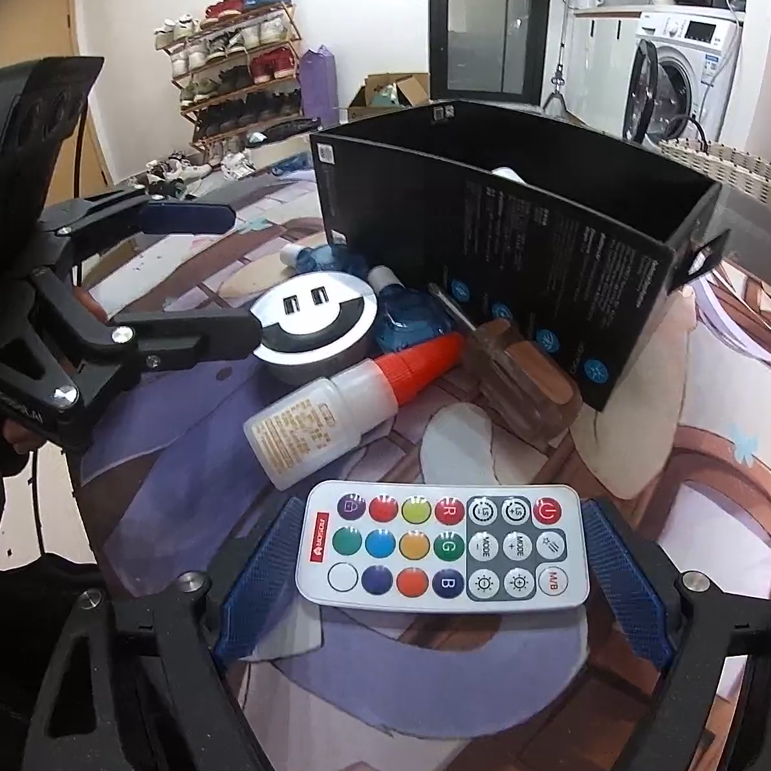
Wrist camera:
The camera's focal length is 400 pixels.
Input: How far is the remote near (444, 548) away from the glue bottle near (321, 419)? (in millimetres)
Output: approx 56 mm
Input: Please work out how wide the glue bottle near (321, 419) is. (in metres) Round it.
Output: About 0.02 m across.
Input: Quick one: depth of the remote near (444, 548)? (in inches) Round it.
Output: Somewhere near 4 in.
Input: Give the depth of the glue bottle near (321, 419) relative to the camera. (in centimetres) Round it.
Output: It's roughly 12 cm from the lens.
